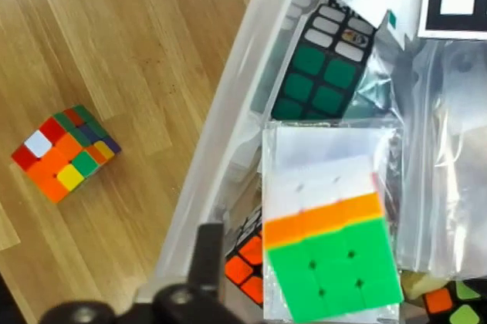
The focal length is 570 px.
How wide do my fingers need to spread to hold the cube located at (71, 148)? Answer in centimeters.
7.2 cm
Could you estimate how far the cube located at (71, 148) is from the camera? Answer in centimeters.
45.8 cm
